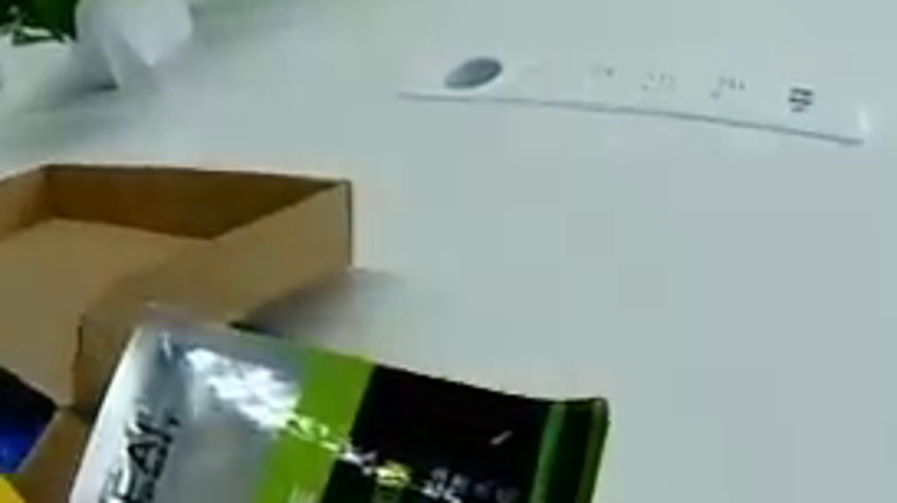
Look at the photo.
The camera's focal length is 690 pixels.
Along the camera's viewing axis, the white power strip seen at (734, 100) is 36.3 cm out.
